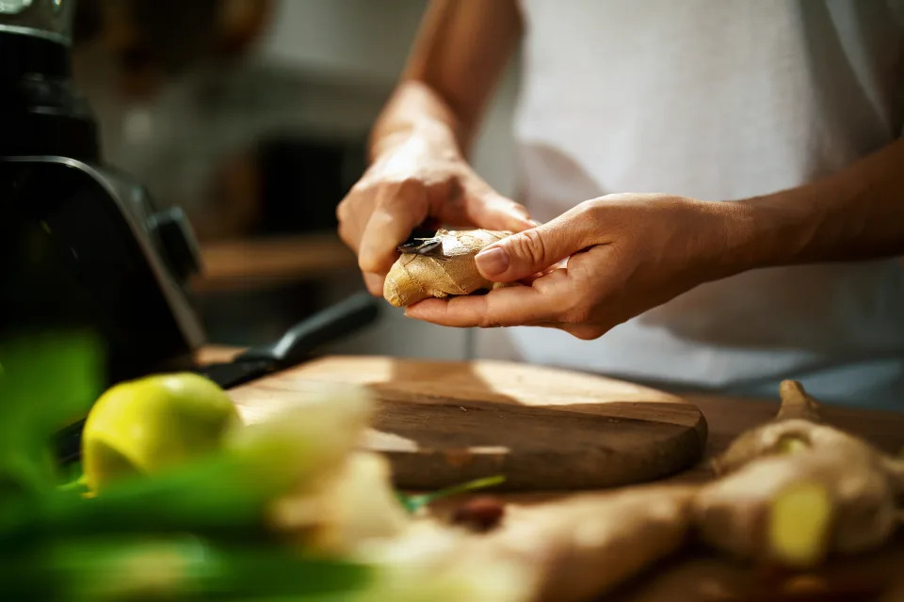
At its longest, the lemon measures roughly 6.5 cm.
As for the lemon and the wooden cutting board, the farther away is the wooden cutting board.
In the real scene, the lemon at x=153, y=425 and the wooden cutting board at x=505, y=420 are separated by 18.8 cm, point to point.
